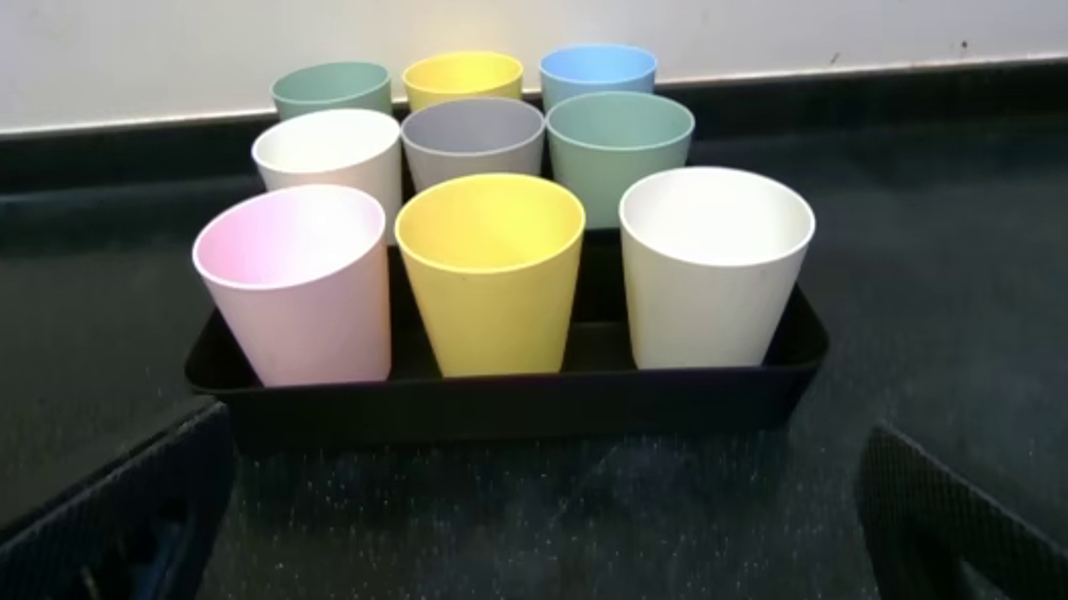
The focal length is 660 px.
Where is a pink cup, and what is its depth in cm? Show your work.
Position in the image: (288, 254)
Edge pixels: (286, 188), (298, 384)
Size in the image = √((298 - 286)² + (384 - 188)²) = 196 px
Real size ≈ 8.5 cm
Depth = focal length × real size / size in the image = 660 × 8.5 / 196 = 28.6 cm
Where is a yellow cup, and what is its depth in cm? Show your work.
Position in the image: (491, 226)
Edge pixels: (490, 175), (490, 373)
Size in the image = 373 - 175 = 198 px
Real size ≈ 8.7 cm
Depth = focal length × real size / size in the image = 660 × 8.7 / 198 = 29.0 cm
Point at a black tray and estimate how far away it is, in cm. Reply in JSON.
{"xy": [602, 398], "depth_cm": 26.0}
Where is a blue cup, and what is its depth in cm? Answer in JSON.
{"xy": [617, 63], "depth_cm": 42.9}
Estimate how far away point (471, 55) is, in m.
0.431
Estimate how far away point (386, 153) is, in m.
0.328
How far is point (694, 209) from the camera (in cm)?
28.5
